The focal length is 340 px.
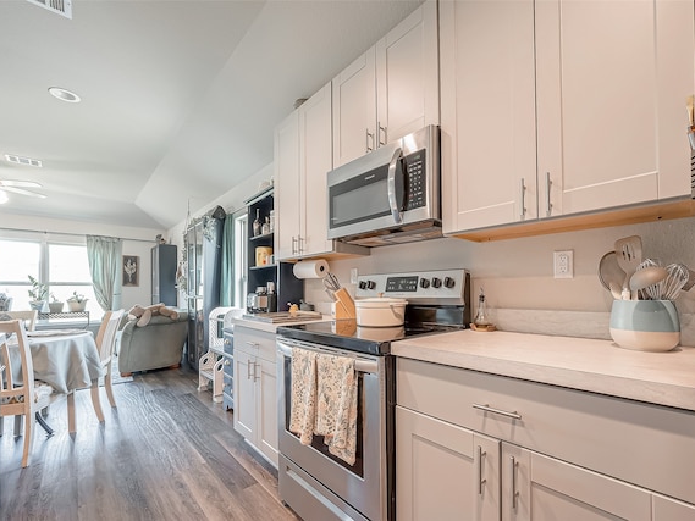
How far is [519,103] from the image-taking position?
119 cm

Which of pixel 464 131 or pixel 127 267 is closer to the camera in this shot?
pixel 464 131

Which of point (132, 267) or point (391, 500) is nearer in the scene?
point (391, 500)

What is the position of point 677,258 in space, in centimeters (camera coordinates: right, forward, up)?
(112, 109, 1)

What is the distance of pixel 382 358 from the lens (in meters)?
1.25

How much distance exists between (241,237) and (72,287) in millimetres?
4735

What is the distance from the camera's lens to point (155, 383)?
4179 millimetres

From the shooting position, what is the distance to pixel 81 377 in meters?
2.78

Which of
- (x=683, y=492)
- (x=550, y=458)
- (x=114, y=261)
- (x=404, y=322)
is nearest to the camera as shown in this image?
(x=683, y=492)

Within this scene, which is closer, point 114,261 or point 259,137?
point 259,137

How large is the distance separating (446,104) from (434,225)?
1.73 feet

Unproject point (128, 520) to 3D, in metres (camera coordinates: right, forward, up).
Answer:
(-1.09, 1.72, -1.30)

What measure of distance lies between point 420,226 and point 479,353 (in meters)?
0.76

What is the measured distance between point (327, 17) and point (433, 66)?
2.46 feet

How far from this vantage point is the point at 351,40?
1.97m

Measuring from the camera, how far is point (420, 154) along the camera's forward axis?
1487mm

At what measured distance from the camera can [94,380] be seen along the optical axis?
115 inches

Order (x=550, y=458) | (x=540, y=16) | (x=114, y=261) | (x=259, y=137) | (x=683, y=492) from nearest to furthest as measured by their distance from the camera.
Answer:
1. (x=683, y=492)
2. (x=550, y=458)
3. (x=540, y=16)
4. (x=259, y=137)
5. (x=114, y=261)

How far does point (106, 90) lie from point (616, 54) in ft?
10.8

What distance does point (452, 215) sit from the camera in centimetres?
142

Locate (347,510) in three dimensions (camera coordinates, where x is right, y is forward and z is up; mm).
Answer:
(2, 1370, -1023)

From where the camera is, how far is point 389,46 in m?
1.70

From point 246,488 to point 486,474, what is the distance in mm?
1568
